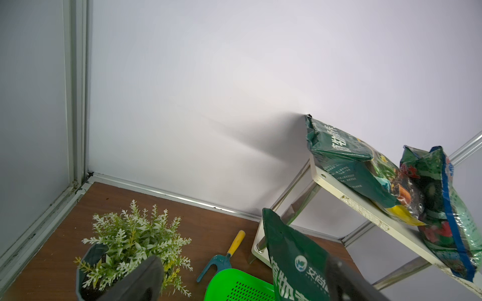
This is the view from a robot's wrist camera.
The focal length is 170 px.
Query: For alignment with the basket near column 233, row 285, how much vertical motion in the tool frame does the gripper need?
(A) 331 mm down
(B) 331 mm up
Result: A
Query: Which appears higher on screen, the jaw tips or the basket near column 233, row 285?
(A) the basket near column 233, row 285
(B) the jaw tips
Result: B
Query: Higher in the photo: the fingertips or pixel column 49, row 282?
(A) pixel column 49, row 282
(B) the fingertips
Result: B
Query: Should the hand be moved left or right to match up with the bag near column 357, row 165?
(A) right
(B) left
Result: A
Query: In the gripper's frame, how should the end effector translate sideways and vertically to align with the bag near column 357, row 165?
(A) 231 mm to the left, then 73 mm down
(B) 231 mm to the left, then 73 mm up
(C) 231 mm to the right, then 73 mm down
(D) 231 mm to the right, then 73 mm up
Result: C
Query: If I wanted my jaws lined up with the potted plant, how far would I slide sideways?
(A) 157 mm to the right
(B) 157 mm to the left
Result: B
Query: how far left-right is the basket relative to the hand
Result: 17 mm to the left
